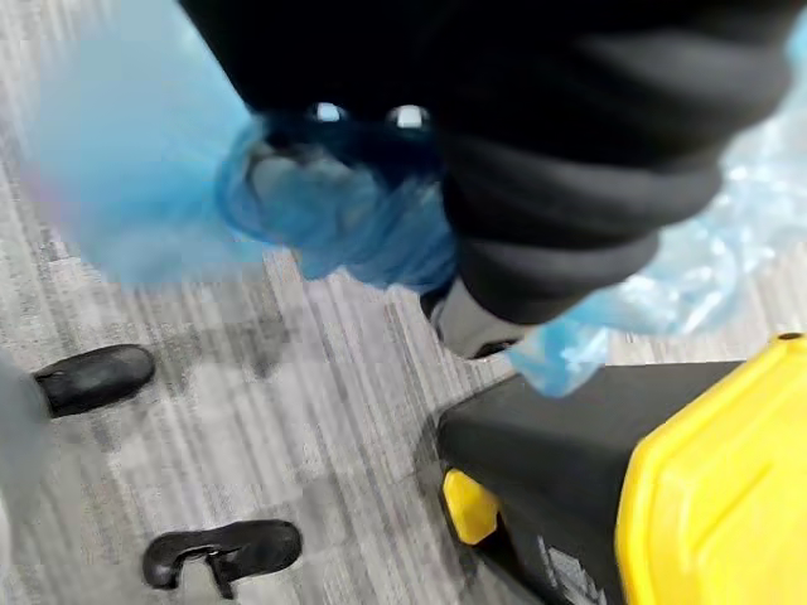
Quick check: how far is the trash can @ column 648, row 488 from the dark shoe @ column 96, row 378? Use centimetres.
approx 60.2 cm

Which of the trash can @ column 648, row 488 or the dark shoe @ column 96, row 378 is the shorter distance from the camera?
The trash can is closer.

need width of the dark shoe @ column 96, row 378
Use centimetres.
Approximately 7.2 cm.

